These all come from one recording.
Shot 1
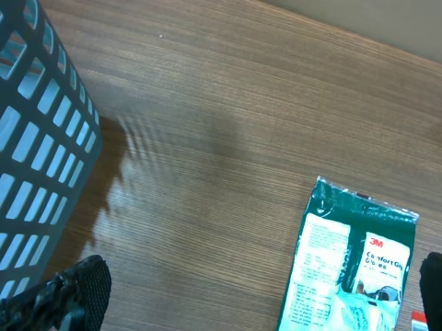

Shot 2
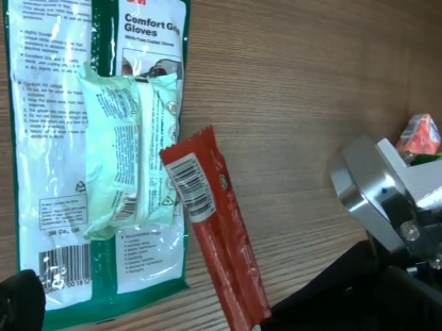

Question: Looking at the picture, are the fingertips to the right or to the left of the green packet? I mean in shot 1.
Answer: Left.

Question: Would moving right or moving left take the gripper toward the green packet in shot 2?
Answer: Left.

